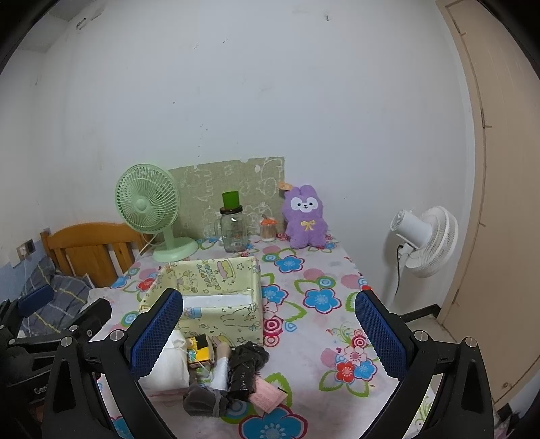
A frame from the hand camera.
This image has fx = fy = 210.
With left and right reversed by mistake, which of the white floor fan at <425, 241> or the green desk fan at <149, 209> would be picked as 'the one on the left'?
the white floor fan
Would a block dropped immediately to the image-right of the purple plush bunny at <305, 216> crowd the space between the purple plush bunny at <305, 216> and the white floor fan at <425, 241>?
yes
If the green lid at <231, 200> should be pushed toward the green desk fan at <149, 209>, do the fingers go on its right or left side in the camera image?
right
